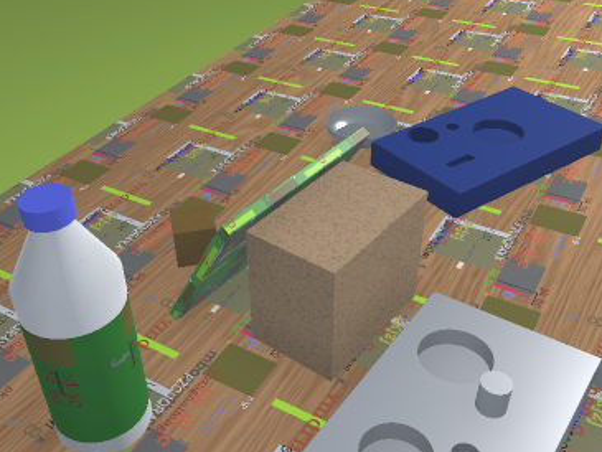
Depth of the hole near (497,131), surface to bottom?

1.1 centimeters

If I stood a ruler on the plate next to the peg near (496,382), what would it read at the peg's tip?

2.3 centimeters

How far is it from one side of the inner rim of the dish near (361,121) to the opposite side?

7.6 centimeters

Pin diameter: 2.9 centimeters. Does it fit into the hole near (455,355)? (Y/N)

Y

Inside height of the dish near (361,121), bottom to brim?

1.7 centimeters

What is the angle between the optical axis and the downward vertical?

54°

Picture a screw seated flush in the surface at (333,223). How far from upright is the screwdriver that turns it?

0°

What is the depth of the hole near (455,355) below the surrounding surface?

1.5 centimeters

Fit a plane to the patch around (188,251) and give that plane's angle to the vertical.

0°

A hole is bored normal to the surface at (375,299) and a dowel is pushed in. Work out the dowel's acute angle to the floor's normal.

90°

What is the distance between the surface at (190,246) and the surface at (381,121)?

31.9 centimeters

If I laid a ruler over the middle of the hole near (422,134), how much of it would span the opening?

3.4 centimeters

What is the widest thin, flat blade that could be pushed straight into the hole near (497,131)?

5.3 centimeters

